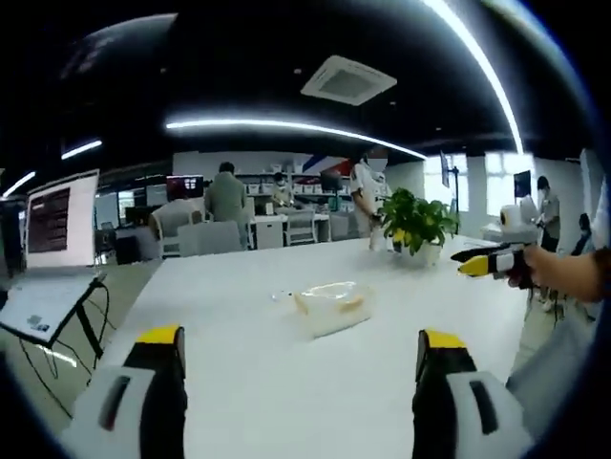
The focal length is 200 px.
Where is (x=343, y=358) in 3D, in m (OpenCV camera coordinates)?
(0.075, 0.220, 0.316)

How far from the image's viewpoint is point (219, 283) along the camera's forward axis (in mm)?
656

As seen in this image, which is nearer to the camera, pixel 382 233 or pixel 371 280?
pixel 371 280

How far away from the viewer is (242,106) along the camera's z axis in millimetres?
2876

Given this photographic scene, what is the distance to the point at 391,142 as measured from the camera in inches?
176.71

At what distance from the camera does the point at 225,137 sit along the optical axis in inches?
178.49

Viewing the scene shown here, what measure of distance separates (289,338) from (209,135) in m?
5.285

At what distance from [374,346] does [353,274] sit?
405 mm

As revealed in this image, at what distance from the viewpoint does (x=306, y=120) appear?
11.983ft

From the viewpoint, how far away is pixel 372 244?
1.075 metres

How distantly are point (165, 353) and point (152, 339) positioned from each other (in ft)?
0.055

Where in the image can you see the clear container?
(329, 306)

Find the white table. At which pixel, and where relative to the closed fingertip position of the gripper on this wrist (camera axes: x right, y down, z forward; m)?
(239, 287), offset (-0.207, 0.115, 0.510)

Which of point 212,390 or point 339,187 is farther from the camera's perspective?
point 339,187

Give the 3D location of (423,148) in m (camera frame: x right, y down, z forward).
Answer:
(3.426, -2.502, 4.545)

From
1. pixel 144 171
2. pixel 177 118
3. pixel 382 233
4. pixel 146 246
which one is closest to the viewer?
pixel 382 233

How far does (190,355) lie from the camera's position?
0.296 metres

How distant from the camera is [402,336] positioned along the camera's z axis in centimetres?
35.6

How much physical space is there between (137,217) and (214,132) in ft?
9.024
